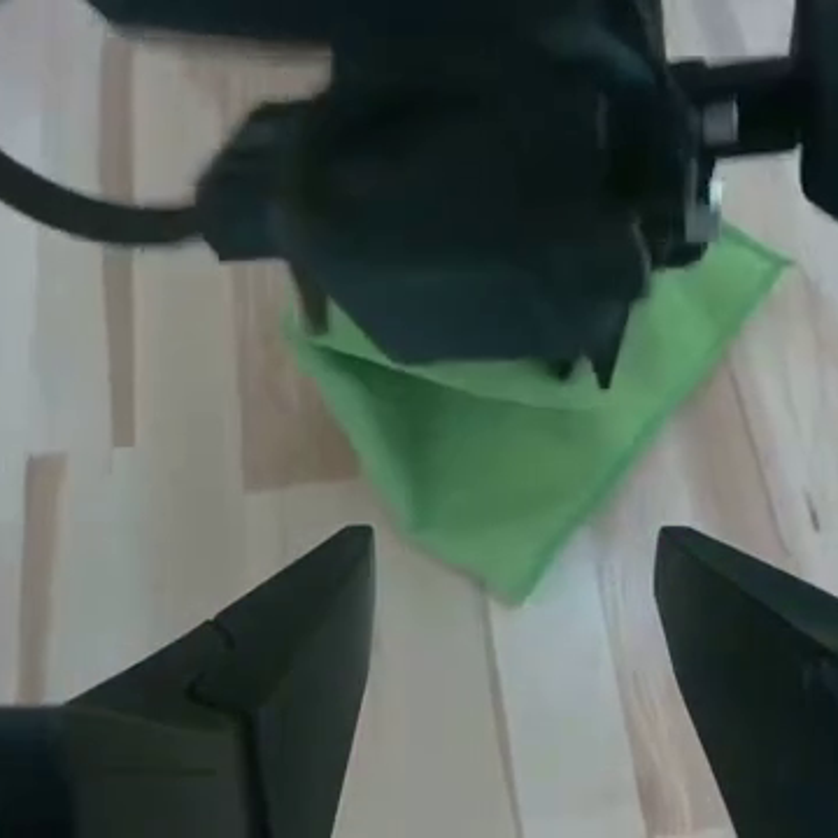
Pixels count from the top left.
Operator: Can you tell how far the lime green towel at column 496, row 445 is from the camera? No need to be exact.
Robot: 310 mm
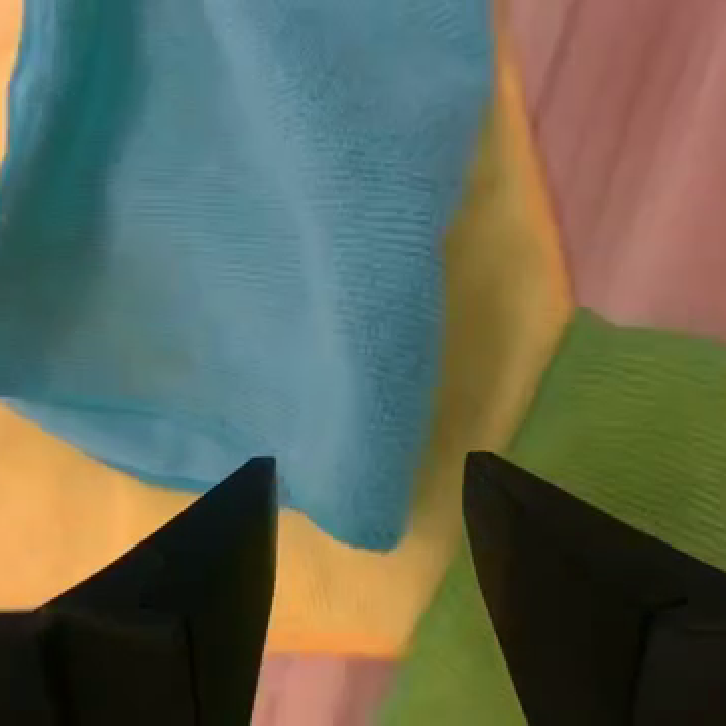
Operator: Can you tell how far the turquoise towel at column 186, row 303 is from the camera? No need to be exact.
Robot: 205 mm
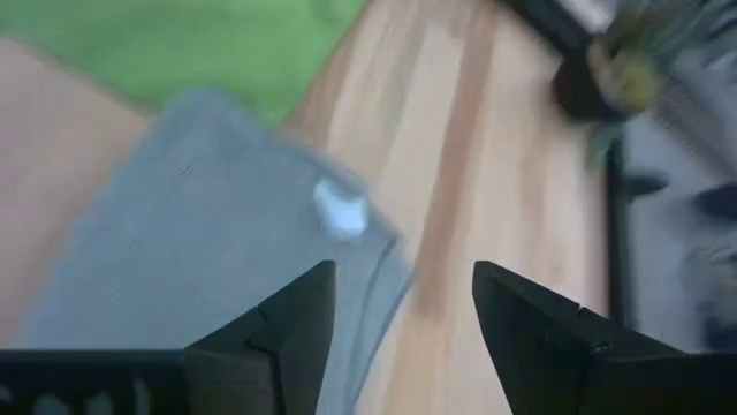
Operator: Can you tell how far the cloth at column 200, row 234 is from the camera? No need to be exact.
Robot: 202 mm
